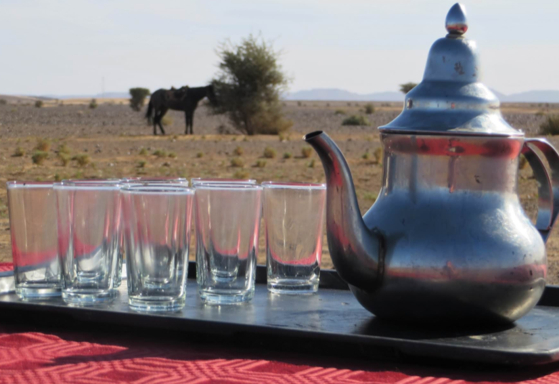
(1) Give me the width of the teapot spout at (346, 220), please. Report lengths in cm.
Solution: 2.6 centimetres.
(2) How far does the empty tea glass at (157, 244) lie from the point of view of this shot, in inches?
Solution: 32.9 inches.
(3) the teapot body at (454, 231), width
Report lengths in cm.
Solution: 13.4 centimetres.
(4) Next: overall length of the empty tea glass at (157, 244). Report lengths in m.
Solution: 0.088 metres.
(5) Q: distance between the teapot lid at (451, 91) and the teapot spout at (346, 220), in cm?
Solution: 12.3 centimetres.
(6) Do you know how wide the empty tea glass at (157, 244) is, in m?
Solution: 0.044 metres.
